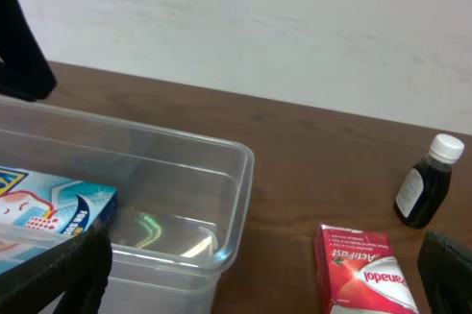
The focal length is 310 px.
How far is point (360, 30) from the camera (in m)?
0.545
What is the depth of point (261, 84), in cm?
59.9
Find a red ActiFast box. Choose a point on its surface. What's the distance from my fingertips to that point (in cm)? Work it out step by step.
Where the fingertips would meet: pixel (263, 254), depth ≈ 9.5 cm
Red ActiFast box: pixel (361, 283), depth ≈ 24.7 cm
Forward = object depth - fingertip depth = 24.7 - 9.5 = 15.2 cm
Right of the fingertips ≈ 7.8 cm
Down from the fingertips ≈ 8.0 cm
Distance = sqrt(forward^2 + right^2 + down^2) = sqrt(15.2^2 + 7.8^2 + 8.0^2) = 18.9 cm
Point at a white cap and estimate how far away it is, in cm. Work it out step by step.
Location: (447, 146)
Opposite edges: (433, 142), (459, 155)
Size in the image = sqrt((459 - 433)^2 + (155 - 142)^2) = 29 px
Actual size ≈ 2.9 cm
Distance = focal length * actual size / size in the image = 310 * 2.9 / 29 = 31.0 cm
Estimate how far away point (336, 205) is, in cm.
37.8
